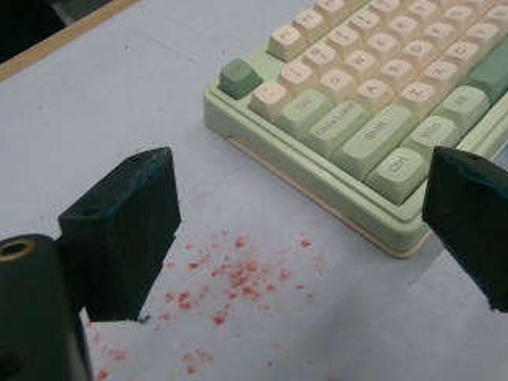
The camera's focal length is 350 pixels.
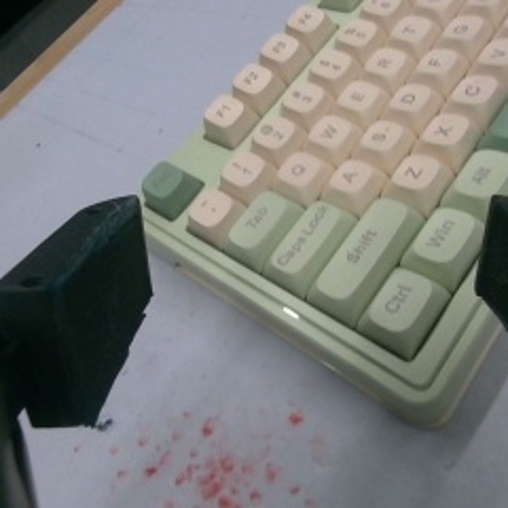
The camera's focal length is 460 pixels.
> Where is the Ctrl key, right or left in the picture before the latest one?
right
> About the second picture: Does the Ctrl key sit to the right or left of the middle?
right
